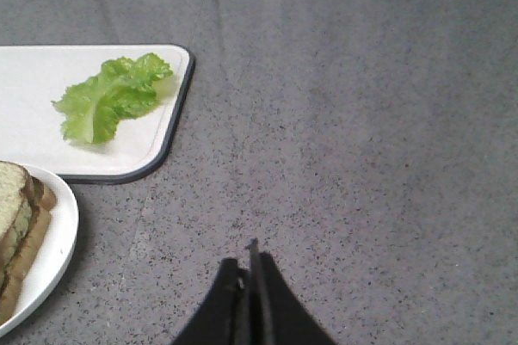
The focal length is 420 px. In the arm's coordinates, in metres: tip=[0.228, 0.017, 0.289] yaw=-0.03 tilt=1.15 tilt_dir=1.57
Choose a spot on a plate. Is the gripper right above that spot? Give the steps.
Plate: pixel (54, 255)
Spot straight below the gripper: below the picture
Gap right in the picture ≈ -0.169 m
Gap up in the picture ≈ 0.139 m
Picture right, in the arm's axes = (cos(yaw), sin(yaw)) = (cos(-0.03), sin(-0.03)) = (1.000, -0.030)
Picture up, in the arm's axes = (-sin(yaw), cos(yaw)) = (0.030, 1.000)
Move = gap right · picture right + gap up · picture up = -0.169 · (1.000, -0.030) + 0.139 · (0.030, 1.000) = (-0.165, 0.144) m
Target = tip + move = (0.228, 0.017) + (-0.165, 0.144) = (0.063, 0.161) m
Length of the move = √((-0.165)² + 0.144²) = 0.219 m
Lined up (within 0.02 m)? 0.219 ≥ 0.02, so no
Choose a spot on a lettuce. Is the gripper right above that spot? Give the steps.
Lettuce: pixel (117, 95)
Spot straight below the gripper: below the picture
Gap right in the picture ≈ -0.150 m
Gap up in the picture ≈ 0.330 m
Picture right, in the arm's axes = (cos(yaw), sin(yaw)) = (cos(-0.03), sin(-0.03)) = (1.000, -0.030)
Picture up, in the arm's axes = (-sin(yaw), cos(yaw)) = (0.030, 1.000)
Move = gap right · picture right + gap up · picture up = -0.150 · (1.000, -0.030) + 0.330 · (0.030, 1.000) = (-0.140, 0.335) m
Target = tip + move = (0.228, 0.017) + (-0.140, 0.335) = (0.088, 0.352) m
Length of the move = √((-0.140)² + 0.335²) = 0.363 m
Lined up (within 0.02 m)? 0.363 ≥ 0.02, so no
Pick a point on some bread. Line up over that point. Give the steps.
Bread: pixel (10, 204)
Spot straight below the gripper: below the picture
Gap right in the picture ≈ -0.197 m
Gap up in the picture ≈ 0.163 m
Picture right, in the arm's axes = (cos(yaw), sin(yaw)) = (cos(-0.03), sin(-0.03)) = (1.000, -0.030)
Picture up, in the arm's axes = (-sin(yaw), cos(yaw)) = (0.030, 1.000)
Move = gap right · picture right + gap up · picture up = -0.197 · (1.000, -0.030) + 0.163 · (0.030, 1.000) = (-0.192, 0.169) m
Target = tip + move = (0.228, 0.017) + (-0.192, 0.169) = (0.036, 0.186) m
Length of the move = √((-0.192)² + 0.169²) = 0.256 m
Lined up before the move (within 0.02 m)? 0.256 ≥ 0.02, so no
